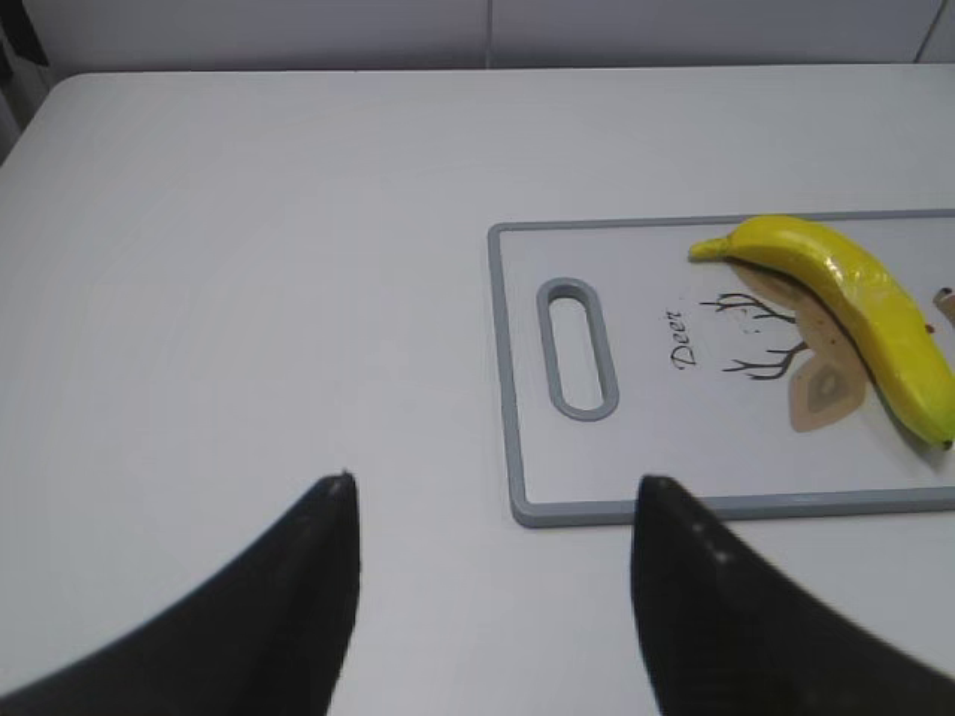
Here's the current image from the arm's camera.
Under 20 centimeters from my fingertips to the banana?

Nope

